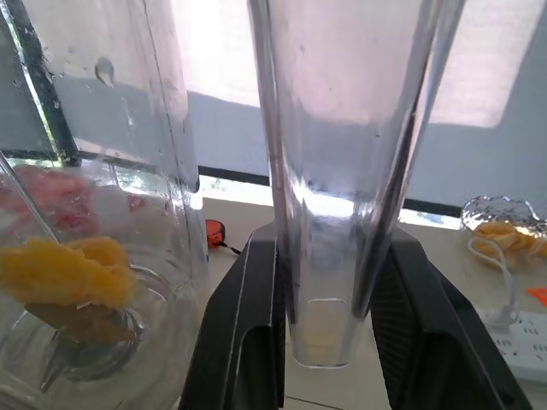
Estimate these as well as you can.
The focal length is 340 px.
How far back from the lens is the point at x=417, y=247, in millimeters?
Around 73 mm.
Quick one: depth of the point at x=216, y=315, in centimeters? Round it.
It's roughly 6 cm from the lens.
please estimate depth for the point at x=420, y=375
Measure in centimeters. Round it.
Close to 6 cm.
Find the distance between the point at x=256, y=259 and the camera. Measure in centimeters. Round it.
Looks like 7 cm.
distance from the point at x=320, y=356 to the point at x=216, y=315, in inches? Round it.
2 in
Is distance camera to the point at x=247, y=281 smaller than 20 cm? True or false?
true
